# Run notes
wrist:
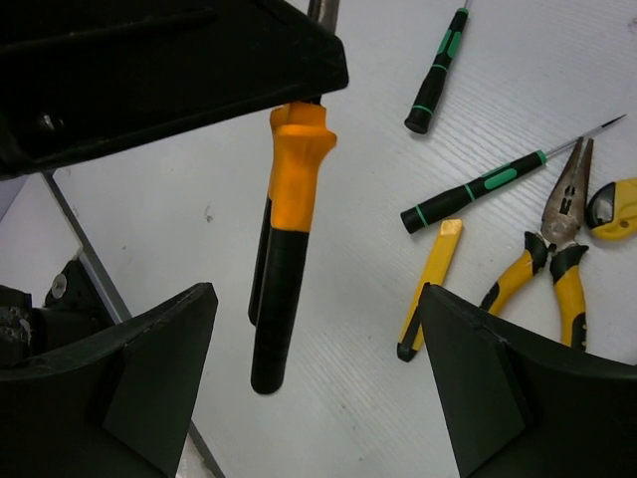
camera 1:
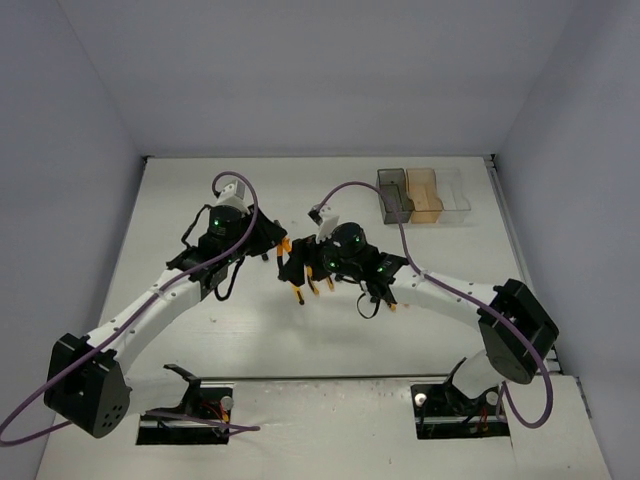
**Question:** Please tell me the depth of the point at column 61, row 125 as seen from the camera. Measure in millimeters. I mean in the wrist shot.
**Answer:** 87

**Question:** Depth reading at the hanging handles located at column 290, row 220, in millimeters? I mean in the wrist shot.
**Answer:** 113

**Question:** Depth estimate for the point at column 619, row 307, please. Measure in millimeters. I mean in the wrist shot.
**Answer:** 218

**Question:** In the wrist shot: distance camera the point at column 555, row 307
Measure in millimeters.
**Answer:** 232

